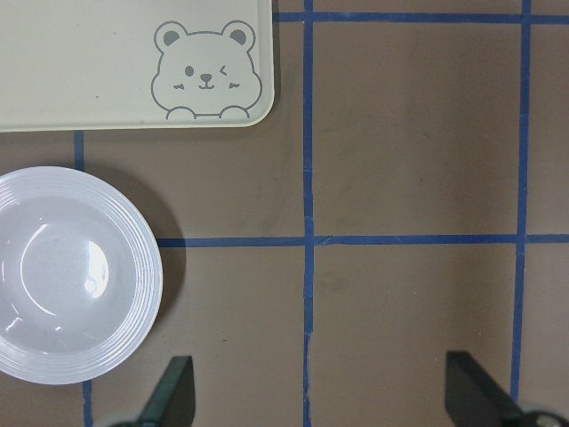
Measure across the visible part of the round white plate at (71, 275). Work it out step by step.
Real span ≈ 22.2 cm
Opposite edges: (81, 172), (81, 382)
Span in pixels = 382 - 172 = 210 px
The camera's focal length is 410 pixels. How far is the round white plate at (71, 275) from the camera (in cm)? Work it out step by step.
Depth = focal length * real span / span in pixels = 410 * 22.2 / 210 = 43.3 cm
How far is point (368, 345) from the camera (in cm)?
47.5
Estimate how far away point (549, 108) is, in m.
0.456
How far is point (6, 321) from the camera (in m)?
0.437
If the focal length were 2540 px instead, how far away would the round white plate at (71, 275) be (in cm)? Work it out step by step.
Depth = focal length * real span / span in pixels = 2540 * 22.2 / 210 = 268.5 cm
